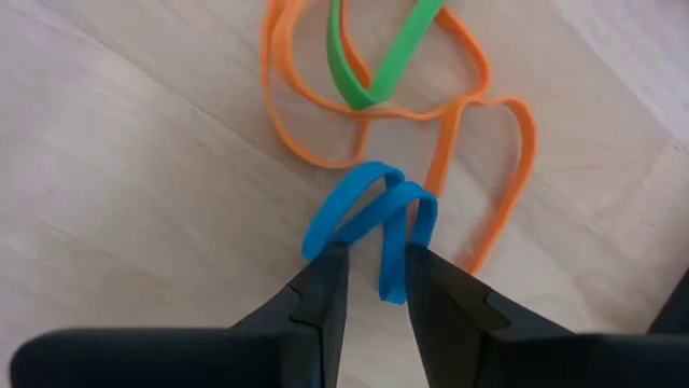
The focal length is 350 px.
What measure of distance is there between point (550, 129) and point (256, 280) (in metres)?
0.106

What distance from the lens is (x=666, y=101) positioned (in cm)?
12.6

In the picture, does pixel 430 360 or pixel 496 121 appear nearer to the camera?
pixel 430 360

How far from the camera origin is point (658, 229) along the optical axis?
0.434 feet

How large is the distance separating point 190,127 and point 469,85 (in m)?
0.082

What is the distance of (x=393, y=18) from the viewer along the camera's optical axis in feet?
0.324

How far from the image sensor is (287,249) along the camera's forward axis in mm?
101

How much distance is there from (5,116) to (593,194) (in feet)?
0.572

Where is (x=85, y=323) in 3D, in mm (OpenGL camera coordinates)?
(-68, -34, -91)

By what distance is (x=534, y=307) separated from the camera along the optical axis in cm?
12.4

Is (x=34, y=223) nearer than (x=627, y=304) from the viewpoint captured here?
Yes

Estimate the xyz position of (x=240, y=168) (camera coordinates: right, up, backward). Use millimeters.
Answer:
(-28, 7, -95)

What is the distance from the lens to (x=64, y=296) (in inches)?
3.50

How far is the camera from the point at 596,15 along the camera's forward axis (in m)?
0.115

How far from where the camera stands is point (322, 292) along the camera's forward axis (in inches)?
2.80

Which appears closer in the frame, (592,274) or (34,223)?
(34,223)

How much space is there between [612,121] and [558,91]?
0.084ft

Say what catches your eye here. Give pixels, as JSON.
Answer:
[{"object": "blue band", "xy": [371, 225]}]
